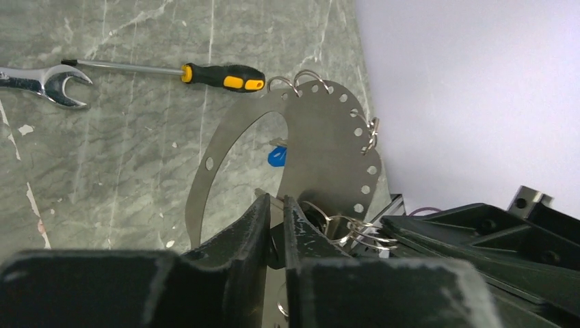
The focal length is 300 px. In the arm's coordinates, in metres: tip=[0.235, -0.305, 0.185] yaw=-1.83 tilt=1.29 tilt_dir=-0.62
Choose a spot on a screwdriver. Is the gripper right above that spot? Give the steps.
Screwdriver: at (221, 76)
Where the gripper would land: (133, 212)
Offset right in the picture: about 0.060 m
Offset up in the picture: about 0.146 m
Picture right, in the arm's axes = (cos(yaw), sin(yaw)) = (cos(-1.83), sin(-1.83)) = (-0.256, -0.967)
Picture up, in the arm's axes = (-sin(yaw), cos(yaw)) = (0.967, -0.256)
Move = offset right * picture right + offset up * picture up = 0.060 * (-0.256, -0.967) + 0.146 * (0.967, -0.256) = (0.126, -0.095) m
New position = tip + move = (0.235, -0.305) + (0.126, -0.095) = (0.361, -0.400) m
Distance to move = sqrt(0.126^2 + (-0.095)^2) = 0.158 m
Lined up (within 0.02 m)? 0.158 >= 0.02, so no
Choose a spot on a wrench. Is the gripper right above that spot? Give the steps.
Wrench: at (48, 82)
Where the gripper would land: (133, 212)
Offset right in the picture: about -0.075 m
Offset up in the picture: about 0.091 m
Picture right, in the arm's axes = (cos(yaw), sin(yaw)) = (cos(-1.83), sin(-1.83)) = (-0.256, -0.967)
Picture up, in the arm's axes = (-sin(yaw), cos(yaw)) = (0.967, -0.256)
Move = offset right * picture right + offset up * picture up = -0.075 * (-0.256, -0.967) + 0.091 * (0.967, -0.256) = (0.107, 0.049) m
New position = tip + move = (0.235, -0.305) + (0.107, 0.049) = (0.342, -0.256) m
Distance to move = sqrt(0.107^2 + 0.049^2) = 0.118 m
Lined up (within 0.02 m)? 0.118 >= 0.02, so no
